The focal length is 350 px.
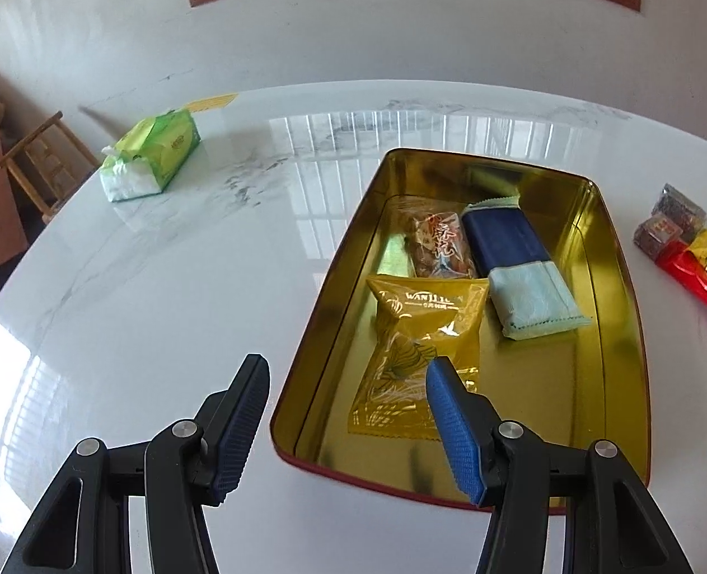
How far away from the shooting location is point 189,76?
39.29 inches

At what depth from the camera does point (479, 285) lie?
19.0cm

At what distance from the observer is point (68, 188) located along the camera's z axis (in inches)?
45.75

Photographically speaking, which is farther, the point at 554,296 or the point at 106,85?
the point at 106,85

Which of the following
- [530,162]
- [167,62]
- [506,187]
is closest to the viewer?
[506,187]

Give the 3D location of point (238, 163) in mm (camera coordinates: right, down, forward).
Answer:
(-136, -146, 374)

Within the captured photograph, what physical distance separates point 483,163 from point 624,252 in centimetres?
15.2

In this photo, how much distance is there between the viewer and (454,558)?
125 mm

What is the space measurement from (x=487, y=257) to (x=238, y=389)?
0.182 meters

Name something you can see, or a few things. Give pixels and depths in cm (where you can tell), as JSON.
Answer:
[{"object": "green tissue pack", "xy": [151, 156], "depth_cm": 33.4}, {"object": "wooden chair", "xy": [45, 162]}, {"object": "yellow snack bag", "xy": [417, 341], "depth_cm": 17.3}, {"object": "small clear brown snack", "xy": [443, 246]}, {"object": "gold tin tray", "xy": [619, 296], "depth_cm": 16.5}]

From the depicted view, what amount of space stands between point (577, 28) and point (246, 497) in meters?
1.320

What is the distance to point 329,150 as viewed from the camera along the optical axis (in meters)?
0.365

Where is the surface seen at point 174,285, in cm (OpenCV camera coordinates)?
(-14.8, 0.0, 25.9)

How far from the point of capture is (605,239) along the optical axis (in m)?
0.192

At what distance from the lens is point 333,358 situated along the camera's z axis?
19.7cm

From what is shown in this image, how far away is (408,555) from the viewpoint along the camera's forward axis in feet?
0.425

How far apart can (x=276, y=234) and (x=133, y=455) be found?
0.767 ft

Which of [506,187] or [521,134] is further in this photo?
[521,134]
